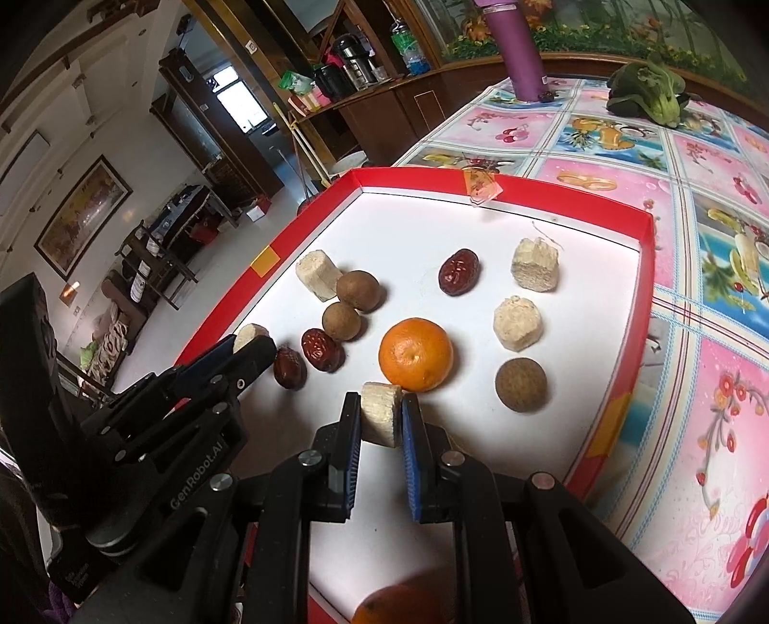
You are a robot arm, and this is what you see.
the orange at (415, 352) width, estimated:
3.1 cm
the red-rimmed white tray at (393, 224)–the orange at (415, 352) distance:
13.7 cm
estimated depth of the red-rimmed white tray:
22.3 cm
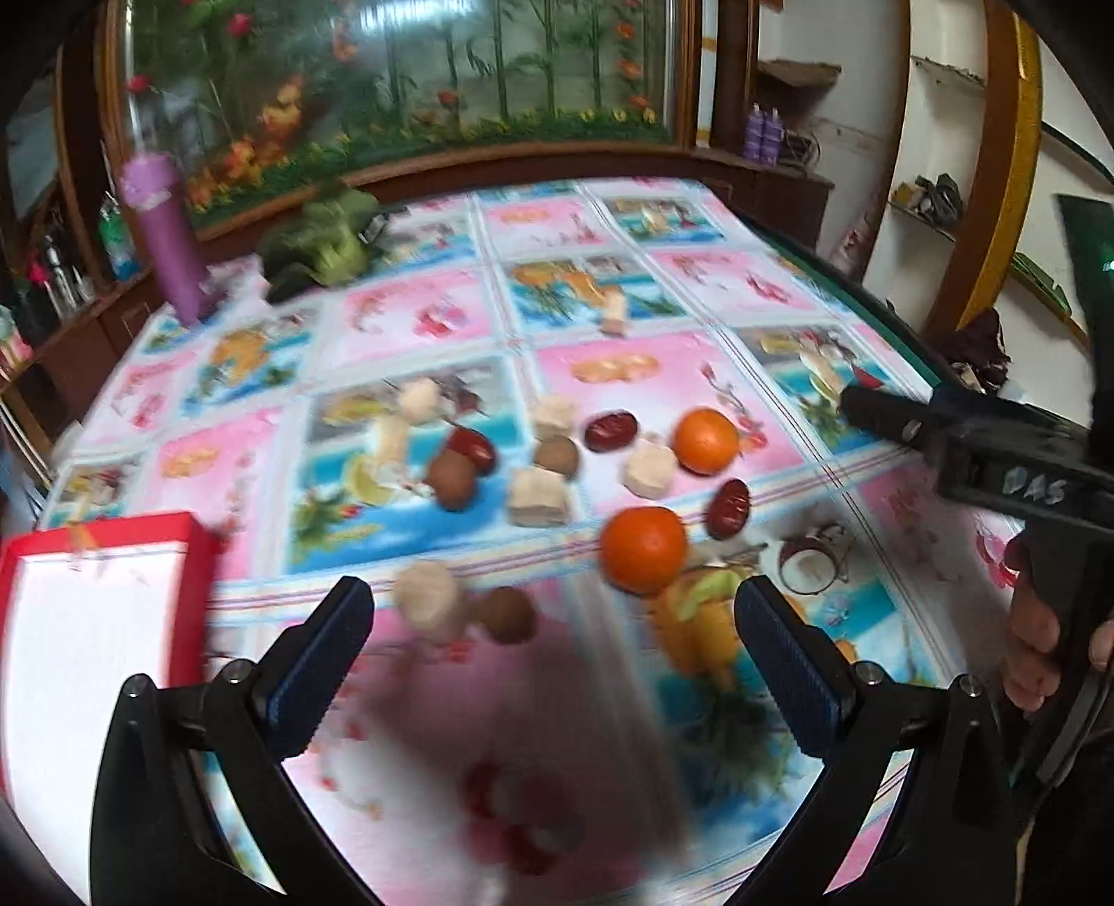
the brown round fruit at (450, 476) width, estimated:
2.4 cm
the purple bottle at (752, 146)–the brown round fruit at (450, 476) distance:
152.0 cm
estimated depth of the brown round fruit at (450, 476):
17.4 cm
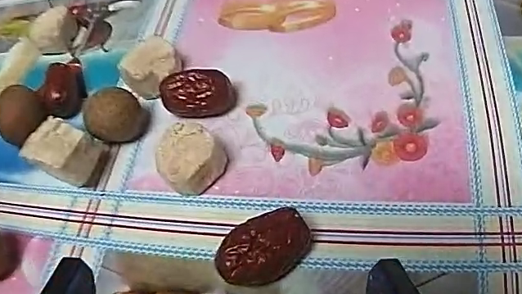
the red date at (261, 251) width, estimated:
1.9 cm
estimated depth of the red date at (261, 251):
14.1 cm
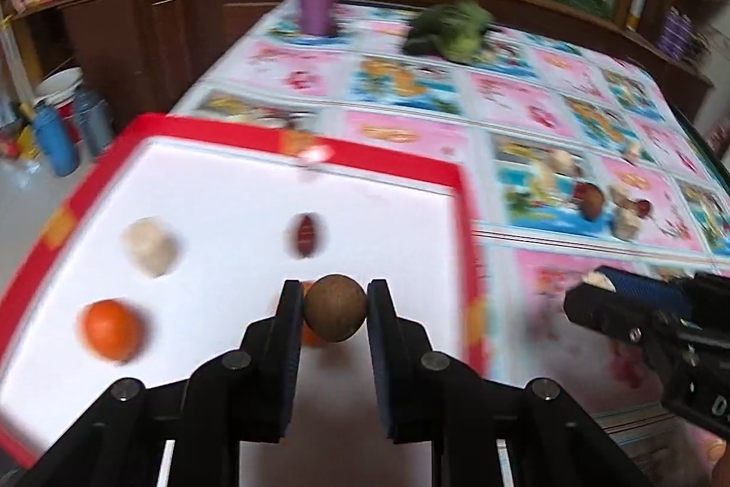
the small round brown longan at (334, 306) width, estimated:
1.9 cm
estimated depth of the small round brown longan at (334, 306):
10.6 cm
